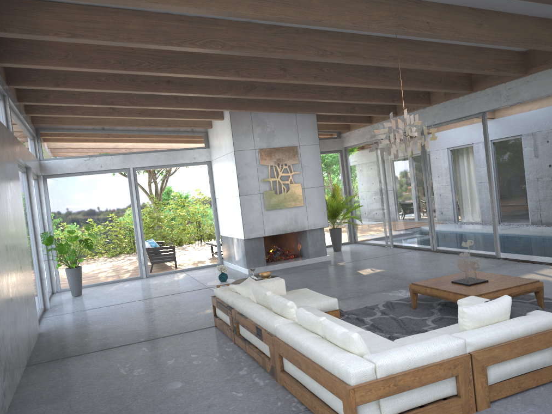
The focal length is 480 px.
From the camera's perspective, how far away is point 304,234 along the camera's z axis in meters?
11.2

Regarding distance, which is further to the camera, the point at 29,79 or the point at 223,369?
the point at 29,79

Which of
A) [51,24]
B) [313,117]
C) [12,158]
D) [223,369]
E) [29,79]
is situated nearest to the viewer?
[223,369]

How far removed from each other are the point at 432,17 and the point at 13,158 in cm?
593

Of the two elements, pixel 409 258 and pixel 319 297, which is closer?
pixel 319 297

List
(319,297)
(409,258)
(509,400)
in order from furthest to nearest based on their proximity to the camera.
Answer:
(409,258) → (319,297) → (509,400)

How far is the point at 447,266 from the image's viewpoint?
8812 millimetres

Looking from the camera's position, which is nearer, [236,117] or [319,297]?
[319,297]

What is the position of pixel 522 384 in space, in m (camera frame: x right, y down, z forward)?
(1.85, 1.33, 3.62)

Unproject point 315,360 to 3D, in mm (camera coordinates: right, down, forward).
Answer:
(294, 1138, 3572)

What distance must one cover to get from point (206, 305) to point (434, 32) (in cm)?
520

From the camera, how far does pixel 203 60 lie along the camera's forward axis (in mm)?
7129

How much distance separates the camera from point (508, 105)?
8.32m

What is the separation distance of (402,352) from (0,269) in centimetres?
406

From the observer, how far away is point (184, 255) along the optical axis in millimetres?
12094

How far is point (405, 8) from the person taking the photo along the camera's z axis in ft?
18.4

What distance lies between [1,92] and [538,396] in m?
7.35

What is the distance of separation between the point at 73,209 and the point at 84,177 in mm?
785

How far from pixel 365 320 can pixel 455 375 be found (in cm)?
252

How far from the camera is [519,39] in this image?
6218 mm

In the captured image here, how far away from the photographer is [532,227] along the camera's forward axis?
12694 millimetres

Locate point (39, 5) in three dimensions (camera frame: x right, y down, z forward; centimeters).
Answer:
(-259, -220, 528)

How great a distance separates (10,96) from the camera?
7.33 metres
